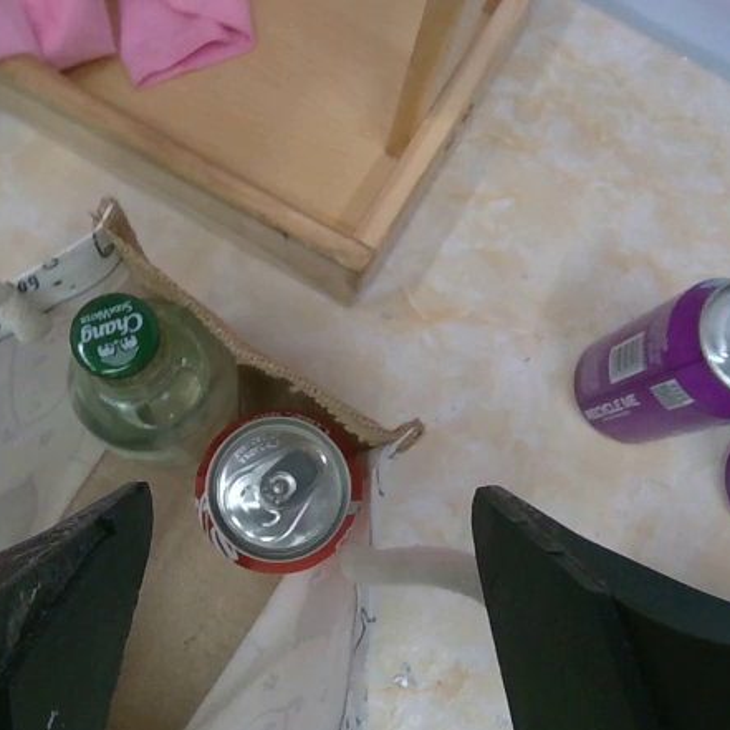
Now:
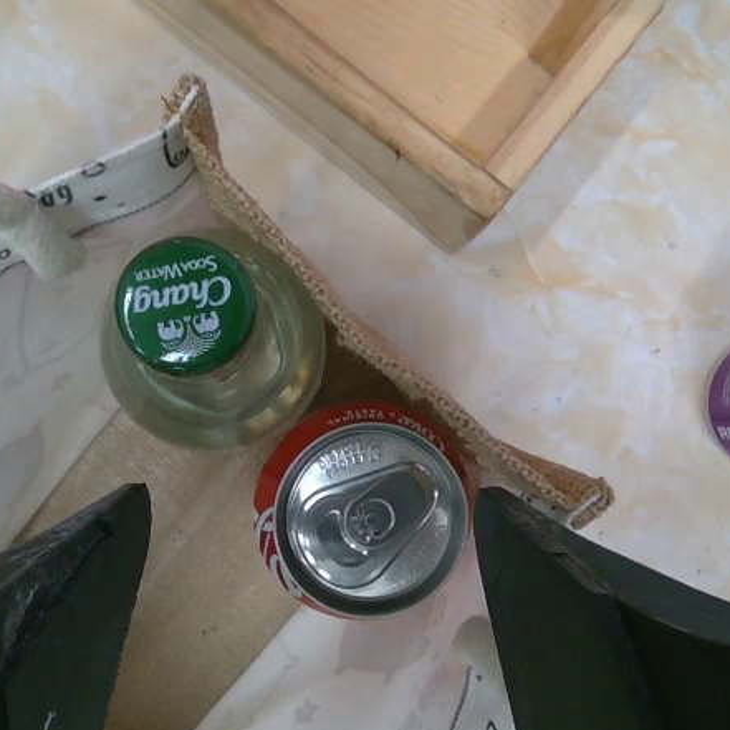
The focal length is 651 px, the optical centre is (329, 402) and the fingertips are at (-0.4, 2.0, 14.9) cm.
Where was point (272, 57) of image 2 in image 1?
[182, 179]
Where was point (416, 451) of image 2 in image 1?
[304, 434]
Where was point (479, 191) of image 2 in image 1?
[349, 253]
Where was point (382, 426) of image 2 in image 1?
[277, 420]
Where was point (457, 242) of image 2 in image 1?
[349, 295]
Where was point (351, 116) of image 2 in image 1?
[246, 213]
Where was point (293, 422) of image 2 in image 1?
[218, 432]
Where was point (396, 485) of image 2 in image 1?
[293, 460]
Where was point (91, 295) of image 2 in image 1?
[61, 365]
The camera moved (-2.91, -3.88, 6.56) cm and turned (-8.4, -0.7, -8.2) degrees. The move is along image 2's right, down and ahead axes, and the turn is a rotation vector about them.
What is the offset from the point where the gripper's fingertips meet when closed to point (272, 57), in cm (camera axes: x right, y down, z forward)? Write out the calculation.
In image 1: (182, 179)
Lens distortion: small
Corrected for the turn = (182, 179) rotated by (8.4, 0.7, 8.2) degrees = (223, 47)
Shift in x = 223 - 272 = -49 px
Pixels from centre = 223 - 329 = -106 px
Depth = (focal length * move right - pixels from centre * move ahead) / shift = (651 * (-2.91) - (-106) * 6.56) / (-49) = (-1894.41 - (-695.36)) / (-49) = -1199.05 / (-49) = 24.5 cm
Right of the camera = (x - centre x) * depth / focal length = (272 - 329) * 24.5 / 651 = -2.1 cm
Down from the camera = (y - centre y) * depth / focal length = (57 - 402) * 24.5 / 651 = -13.0 cm
Offset = (right, down, depth) - fingertips = (-2.1, -13.0, 24.5) - (-0.4, 2.0, 14.9) = (-1.7, -15.0, 9.6) cm
Would the fingertips close on that exact spot? no
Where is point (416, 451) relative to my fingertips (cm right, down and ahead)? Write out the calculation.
In image 1: (304, 434)
Lens distortion: small
Corrected for the turn = (304, 434) rotated by (8.4, 0.7, 8.2) degrees = (314, 335)
Shift in y = 335 - 451 = -116 px
Pixels from centre = 335 - 402 = -67 px
Depth = (focal length * move down - pixels from centre * move ahead) / shift = (651 * (-3.88) - (-67) * 6.56) / (-116) = (-2525.88 - (-439.52)) / (-116) = -2086.36 / (-116) = 18.0 cm
Right of the camera = (x - centre x) * depth / focal length = (416 - 329) * 18.0 / 651 = 2.4 cm
Down from the camera = (y - centre y) * depth / focal length = (451 - 402) * 18.0 / 651 = 1.4 cm
Offset = (right, down, depth) - fingertips = (2.4, 1.4, 18.0) - (-0.4, 2.0, 14.9) = (2.8, -0.6, 3.1) cm
Would the fingertips close on that exact spot? no
